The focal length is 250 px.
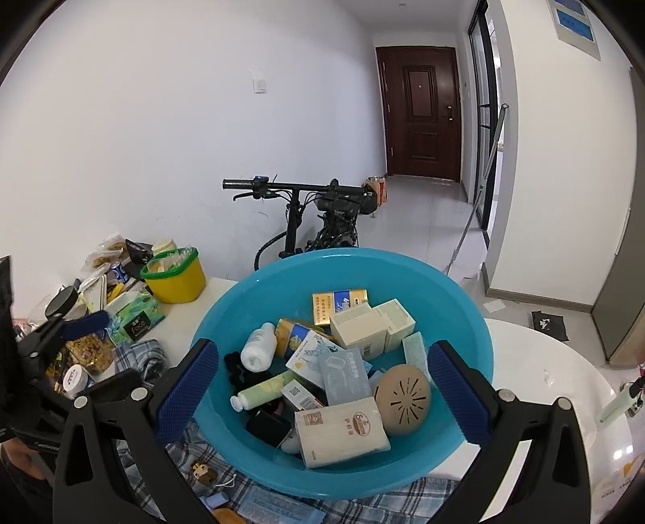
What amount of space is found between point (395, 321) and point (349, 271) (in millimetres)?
113

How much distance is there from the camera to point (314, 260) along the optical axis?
0.39 metres

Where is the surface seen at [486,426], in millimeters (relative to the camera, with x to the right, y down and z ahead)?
(51, 48, 52)

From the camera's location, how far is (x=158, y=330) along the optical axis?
42.0cm

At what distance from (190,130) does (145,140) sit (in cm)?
20.4

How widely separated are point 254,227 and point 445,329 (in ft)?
3.60

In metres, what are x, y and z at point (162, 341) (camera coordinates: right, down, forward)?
(-0.310, 0.139, 0.397)

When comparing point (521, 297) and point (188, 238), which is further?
point (521, 297)

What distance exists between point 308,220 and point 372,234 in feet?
2.60

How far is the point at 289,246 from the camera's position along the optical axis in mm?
921

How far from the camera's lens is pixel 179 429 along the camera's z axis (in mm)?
64

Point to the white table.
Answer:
(564, 387)

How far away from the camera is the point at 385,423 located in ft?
0.66

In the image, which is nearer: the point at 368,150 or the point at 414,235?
the point at 414,235

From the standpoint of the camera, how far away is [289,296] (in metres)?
0.39

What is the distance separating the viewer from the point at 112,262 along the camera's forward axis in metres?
0.50

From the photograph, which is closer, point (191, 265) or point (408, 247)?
point (191, 265)

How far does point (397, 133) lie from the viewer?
130.57 inches
